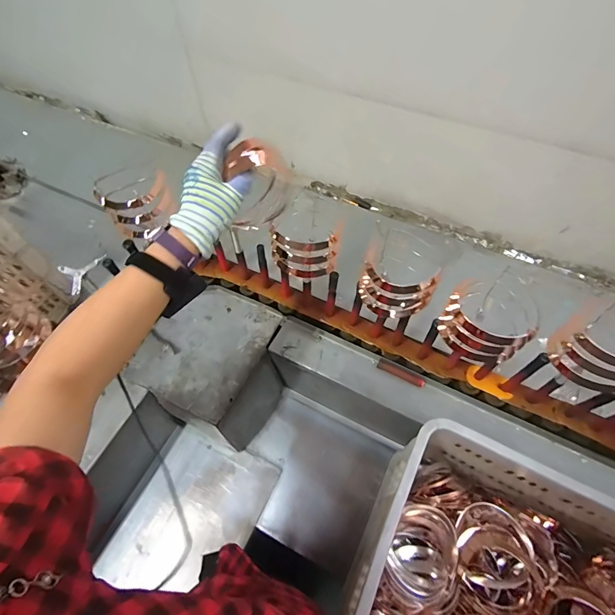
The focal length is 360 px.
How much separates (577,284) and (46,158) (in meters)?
1.540

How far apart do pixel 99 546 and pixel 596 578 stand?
888 millimetres

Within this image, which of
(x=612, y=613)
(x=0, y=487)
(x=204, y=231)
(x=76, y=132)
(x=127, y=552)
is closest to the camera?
(x=0, y=487)

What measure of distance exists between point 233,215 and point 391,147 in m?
0.589

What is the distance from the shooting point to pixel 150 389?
0.700 m

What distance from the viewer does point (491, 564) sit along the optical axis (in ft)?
1.958

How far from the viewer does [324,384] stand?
72.6 cm

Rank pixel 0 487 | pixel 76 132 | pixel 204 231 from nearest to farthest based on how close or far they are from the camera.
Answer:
pixel 0 487, pixel 204 231, pixel 76 132

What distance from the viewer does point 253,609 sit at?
0.294 m

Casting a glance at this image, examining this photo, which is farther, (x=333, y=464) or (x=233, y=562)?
(x=333, y=464)

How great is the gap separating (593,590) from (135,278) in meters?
0.821

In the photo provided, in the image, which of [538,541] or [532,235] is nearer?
[538,541]

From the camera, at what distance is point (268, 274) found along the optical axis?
77.9 cm

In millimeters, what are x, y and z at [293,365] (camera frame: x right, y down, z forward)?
(-28, 119, 727)

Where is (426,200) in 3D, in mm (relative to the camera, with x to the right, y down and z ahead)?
(296, -265, 890)

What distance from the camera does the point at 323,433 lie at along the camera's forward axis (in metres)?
0.808

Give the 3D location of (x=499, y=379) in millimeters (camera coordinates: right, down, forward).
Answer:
(361, 135, 674)

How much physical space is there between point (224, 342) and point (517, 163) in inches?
28.31

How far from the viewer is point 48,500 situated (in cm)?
24.6

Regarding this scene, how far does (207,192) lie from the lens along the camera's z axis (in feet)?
1.353

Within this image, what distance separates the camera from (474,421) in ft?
2.125

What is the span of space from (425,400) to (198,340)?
0.474 metres

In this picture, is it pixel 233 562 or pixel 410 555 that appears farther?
pixel 410 555
